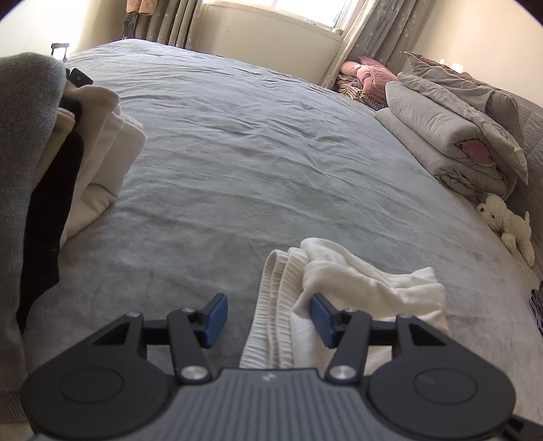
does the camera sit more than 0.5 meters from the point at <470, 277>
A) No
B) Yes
A
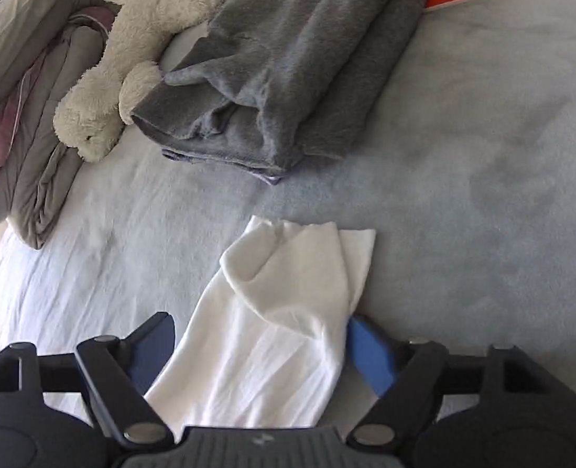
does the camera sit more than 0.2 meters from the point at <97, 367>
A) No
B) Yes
A
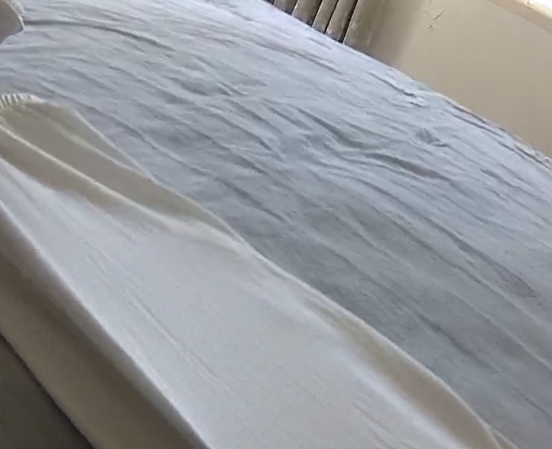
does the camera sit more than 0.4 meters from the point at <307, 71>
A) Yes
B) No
A
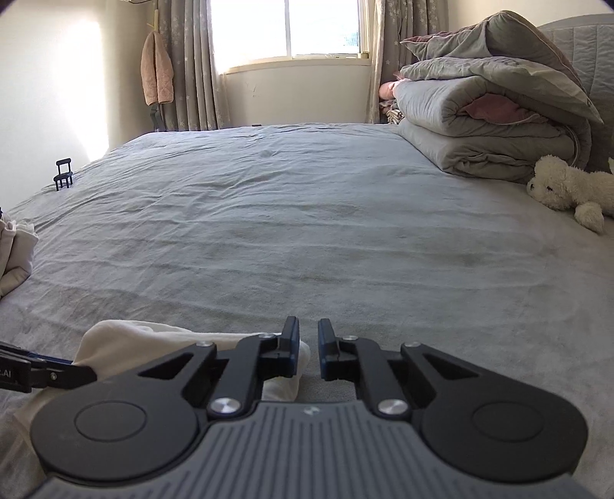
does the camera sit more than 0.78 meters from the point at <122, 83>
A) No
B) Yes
B
